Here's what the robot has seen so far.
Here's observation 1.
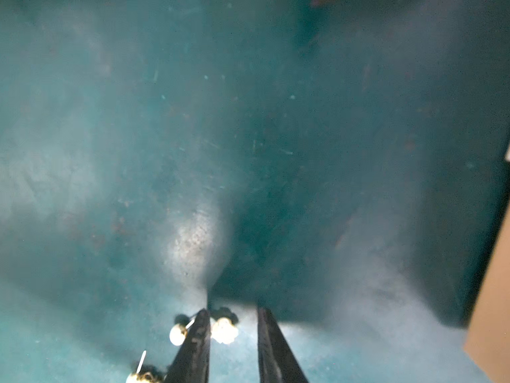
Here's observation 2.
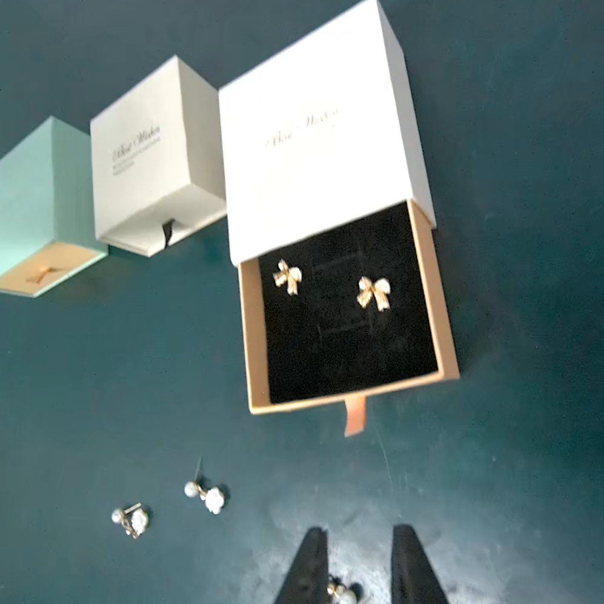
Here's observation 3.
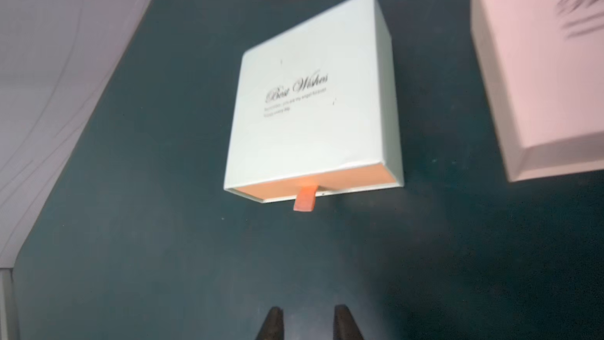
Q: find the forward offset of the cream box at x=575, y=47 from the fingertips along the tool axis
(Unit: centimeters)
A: 3.1 cm.
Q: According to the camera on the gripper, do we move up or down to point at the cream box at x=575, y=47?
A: Up.
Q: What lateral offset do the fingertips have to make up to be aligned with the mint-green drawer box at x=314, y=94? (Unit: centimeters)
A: 0.3 cm right.
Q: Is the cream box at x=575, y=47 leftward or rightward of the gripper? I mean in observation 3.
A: Right.
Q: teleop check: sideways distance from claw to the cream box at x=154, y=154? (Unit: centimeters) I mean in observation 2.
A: 11.5 cm left.
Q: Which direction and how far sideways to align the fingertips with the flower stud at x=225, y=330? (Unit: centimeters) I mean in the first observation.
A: 0.4 cm left.
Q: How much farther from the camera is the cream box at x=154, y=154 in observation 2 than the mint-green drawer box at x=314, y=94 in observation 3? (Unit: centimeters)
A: 10.2 cm.
